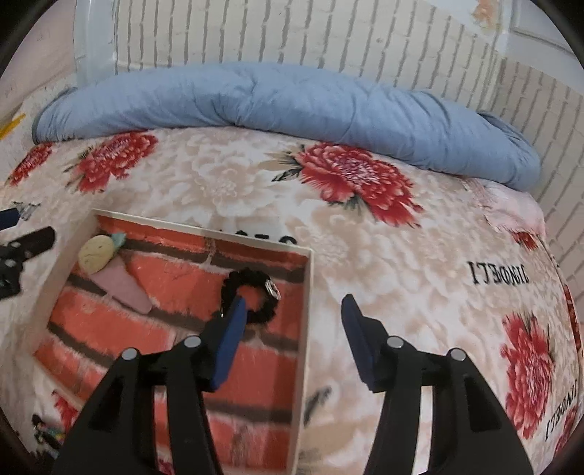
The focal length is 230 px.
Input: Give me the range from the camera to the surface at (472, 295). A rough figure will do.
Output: About 27 centimetres from the camera.
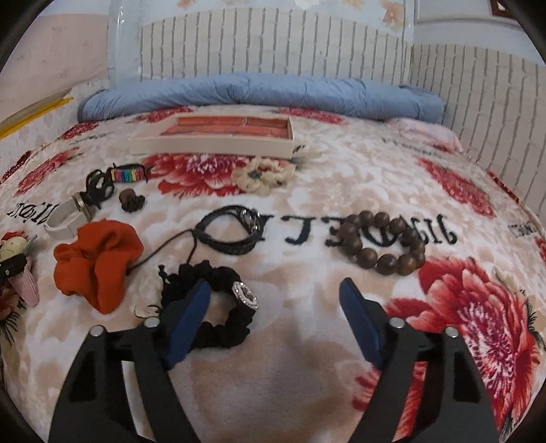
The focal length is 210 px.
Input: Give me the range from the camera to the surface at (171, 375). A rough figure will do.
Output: About 8 centimetres from the camera.
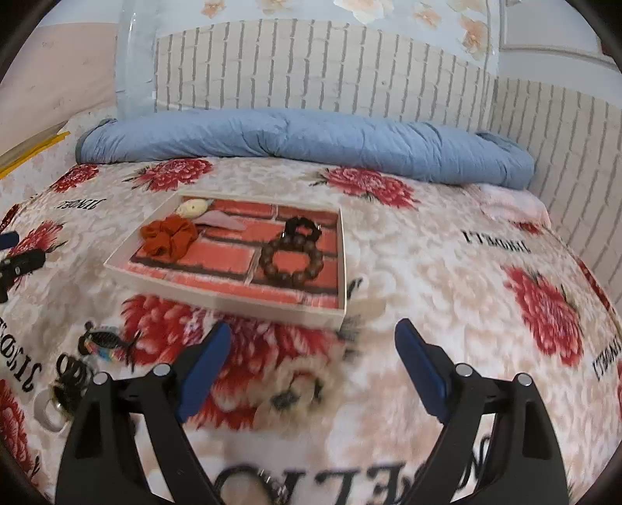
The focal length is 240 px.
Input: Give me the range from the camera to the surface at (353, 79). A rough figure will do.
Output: About 89 centimetres from the camera.
